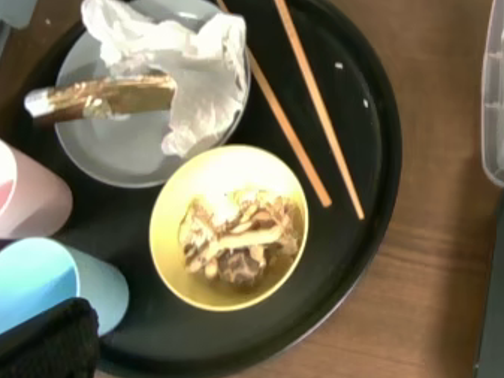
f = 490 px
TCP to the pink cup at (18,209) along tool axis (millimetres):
233
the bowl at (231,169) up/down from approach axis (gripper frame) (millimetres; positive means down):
102
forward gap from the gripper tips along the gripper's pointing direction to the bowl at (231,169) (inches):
10.6
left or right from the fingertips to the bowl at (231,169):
left
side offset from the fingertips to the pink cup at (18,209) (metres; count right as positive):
-0.228
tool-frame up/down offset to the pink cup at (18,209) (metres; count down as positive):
0.118
